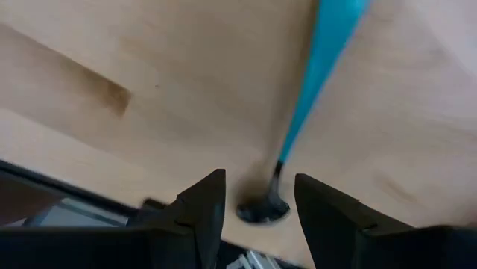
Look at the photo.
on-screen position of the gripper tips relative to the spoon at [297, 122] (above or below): below
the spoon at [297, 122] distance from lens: 12cm
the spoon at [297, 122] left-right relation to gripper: right
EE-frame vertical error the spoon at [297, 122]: 2cm up
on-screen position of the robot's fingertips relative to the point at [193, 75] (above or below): below
